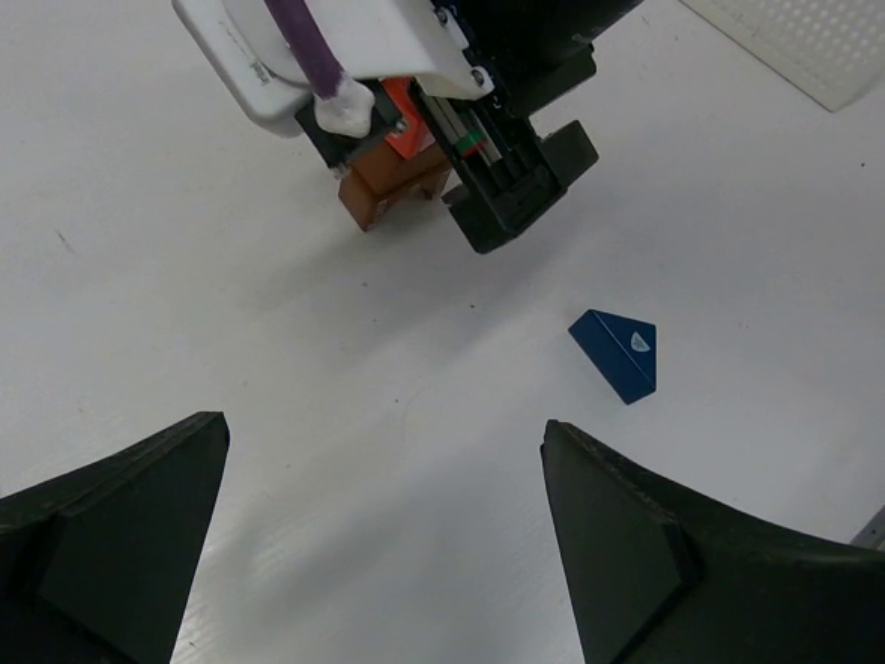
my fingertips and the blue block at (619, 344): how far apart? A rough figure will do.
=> ~216 millimetres
